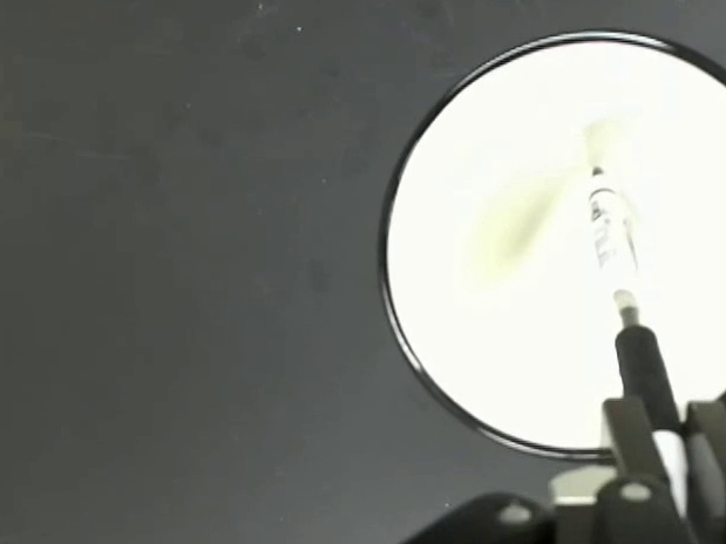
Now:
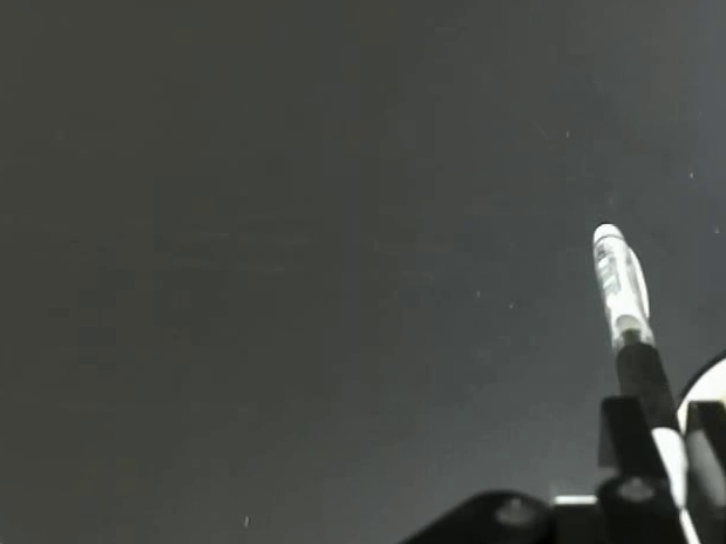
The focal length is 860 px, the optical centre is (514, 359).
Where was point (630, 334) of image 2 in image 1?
moved
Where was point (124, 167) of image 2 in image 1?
out of view
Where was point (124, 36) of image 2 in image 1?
out of view
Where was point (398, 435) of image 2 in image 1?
[132, 183]
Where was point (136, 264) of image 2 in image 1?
out of view
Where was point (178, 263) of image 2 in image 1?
out of view
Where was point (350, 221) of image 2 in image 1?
out of view
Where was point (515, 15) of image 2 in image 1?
out of view
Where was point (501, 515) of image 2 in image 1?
on the gripper
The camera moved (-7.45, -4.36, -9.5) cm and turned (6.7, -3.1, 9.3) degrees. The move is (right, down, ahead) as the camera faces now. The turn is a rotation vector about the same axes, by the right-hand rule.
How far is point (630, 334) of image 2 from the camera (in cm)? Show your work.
Match in image 1: it moved, so can't triangulate
Estimated depth ≈ 20.2 cm
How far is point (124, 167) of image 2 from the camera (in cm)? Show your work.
Match in image 1: out of view, so can't triangulate
Estimated depth ≈ 51.3 cm
